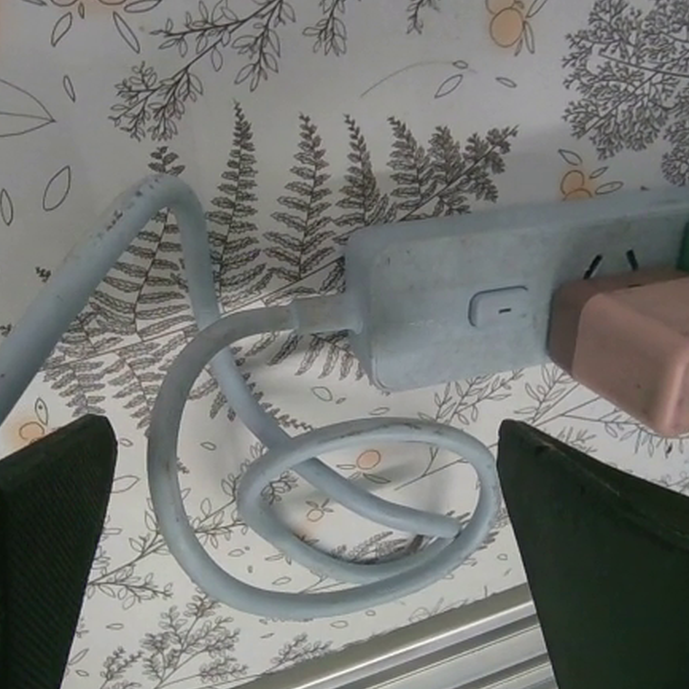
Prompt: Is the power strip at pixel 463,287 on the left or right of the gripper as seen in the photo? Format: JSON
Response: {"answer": "right"}

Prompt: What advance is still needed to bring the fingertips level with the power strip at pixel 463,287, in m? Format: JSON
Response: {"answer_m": 0.041}

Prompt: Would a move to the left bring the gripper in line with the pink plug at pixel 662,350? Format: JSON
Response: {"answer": false}

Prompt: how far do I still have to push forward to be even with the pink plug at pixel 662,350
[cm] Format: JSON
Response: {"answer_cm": 1.1}

